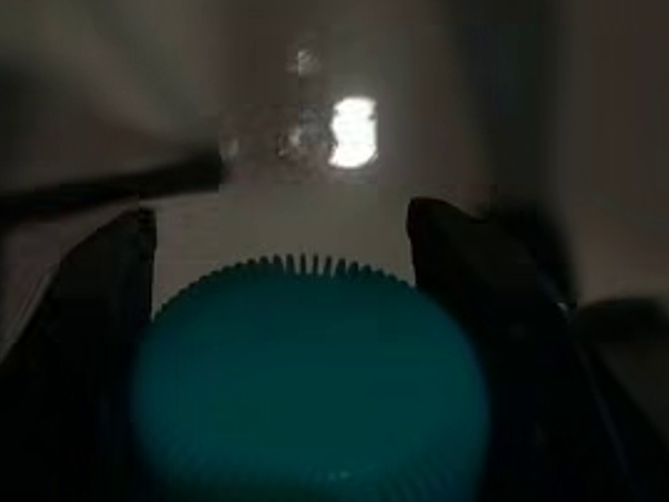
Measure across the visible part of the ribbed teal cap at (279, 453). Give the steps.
Real size ≈ 2.5 cm
Endpoints: (138, 453), (483, 453)
Size in pixels = 483 - 138 = 345 px
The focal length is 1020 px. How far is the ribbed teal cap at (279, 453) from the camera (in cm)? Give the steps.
Distance from the camera = focal length × real size / size in pixels = 1020 × 2.5 / 345 = 7.4 cm
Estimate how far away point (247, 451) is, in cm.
7.0
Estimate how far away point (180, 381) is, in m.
0.074
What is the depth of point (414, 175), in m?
0.600
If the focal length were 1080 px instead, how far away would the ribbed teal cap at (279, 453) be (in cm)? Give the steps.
Distance from the camera = focal length × real size / size in pixels = 1080 × 2.5 / 345 = 7.8 cm
